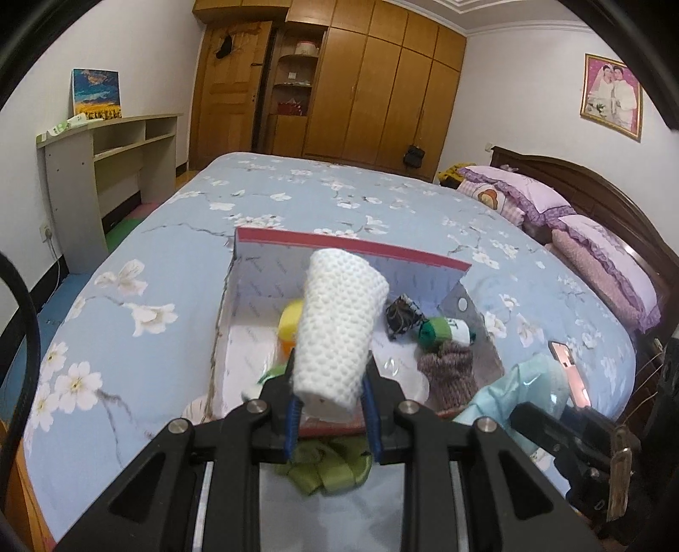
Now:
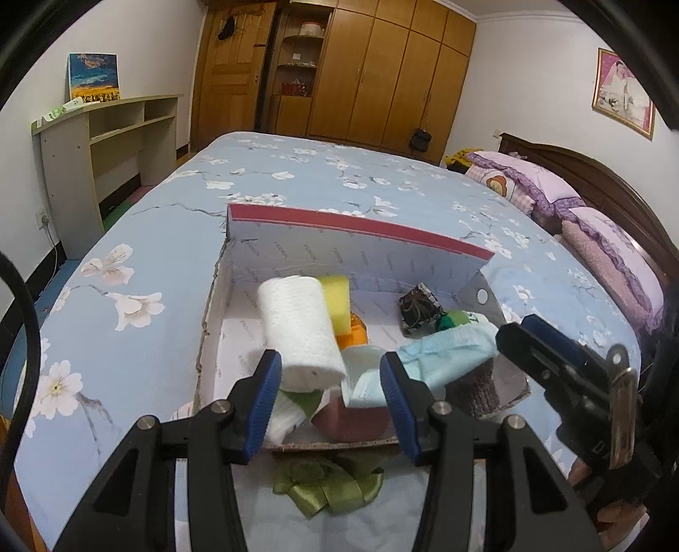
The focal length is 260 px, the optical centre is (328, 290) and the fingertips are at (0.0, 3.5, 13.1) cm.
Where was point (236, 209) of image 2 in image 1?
[242, 232]
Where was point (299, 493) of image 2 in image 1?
[297, 474]
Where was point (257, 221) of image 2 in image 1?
[260, 242]
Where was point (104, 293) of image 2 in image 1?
[120, 303]
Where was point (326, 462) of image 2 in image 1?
[321, 445]
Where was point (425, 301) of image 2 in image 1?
[408, 309]
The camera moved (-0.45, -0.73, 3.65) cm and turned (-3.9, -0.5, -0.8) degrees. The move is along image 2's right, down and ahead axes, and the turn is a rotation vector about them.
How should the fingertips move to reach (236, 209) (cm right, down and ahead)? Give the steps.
Same point in image 1: (242, 232)
Lens distortion: small
Corrected for the turn = (242, 232) rotated by (3.9, 0.5, 0.8) degrees = (244, 212)
Shift in x = 244 − 236 = 8 px, too small to triangulate
Depth by eye ≈ 19.1 cm
Right of the camera ≈ -7.3 cm
Down from the camera ≈ -6.4 cm
Offset = (right, down, depth) − fingertips = (-7.3, -6.4, 19.1) − (0.0, 3.5, 13.1) = (-7.3, -9.9, 6.0) cm
Is that point where the fingertips would close? no
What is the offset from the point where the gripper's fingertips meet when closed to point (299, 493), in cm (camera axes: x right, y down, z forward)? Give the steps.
Same point in image 1: (297, 474)
Lens distortion: too large to triangulate
Depth by eye ≈ 13.5 cm
Right of the camera ≈ -1.9 cm
Down from the camera ≈ 13.6 cm
Offset = (right, down, depth) − fingertips = (-1.9, 13.6, 13.5) − (0.0, 3.5, 13.1) = (-1.9, 10.1, 0.4) cm
Is that point where the fingertips would close? no
